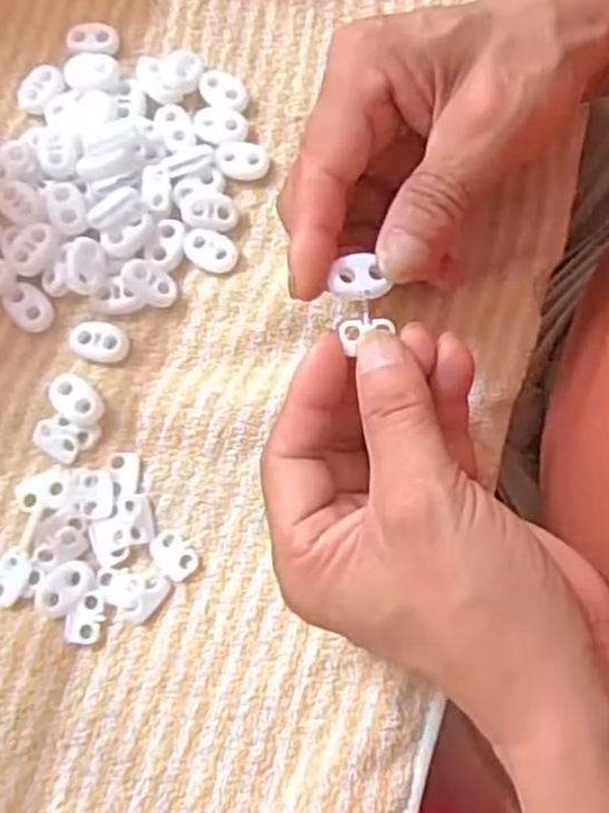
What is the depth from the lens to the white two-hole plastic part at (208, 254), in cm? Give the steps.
Edges: (184, 251), (238, 251)
Real size across the line of sight: about 2.2 cm
Size in the image = 238 - 184 = 54 px
Focal length: about 800 px
Depth = focal length * real size / size in the image = 800 * 2.2 / 54 = 32.6 cm
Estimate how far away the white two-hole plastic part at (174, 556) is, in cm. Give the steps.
Edges: (155, 537), (193, 575)
Real size across the line of sight: about 2.0 cm
Size in the image = sqrt((193 - 155)^2 + (575 - 537)^2) = 54 px
Depth = focal length * real size / size in the image = 800 * 2.0 / 54 = 29.6 cm
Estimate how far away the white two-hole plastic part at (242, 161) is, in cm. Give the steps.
Edges: (215, 161), (270, 161)
Real size across the line of sight: about 2.3 cm
Size in the image = 270 - 215 = 55 px
Depth = focal length * real size / size in the image = 800 * 2.3 / 55 = 33.5 cm
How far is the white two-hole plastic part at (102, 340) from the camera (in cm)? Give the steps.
Edges: (67, 342), (129, 342)
Real size across the line of sight: about 2.4 cm
Size in the image = 129 - 67 = 62 px
Depth = focal length * real size / size in the image = 800 * 2.4 / 62 = 31.0 cm
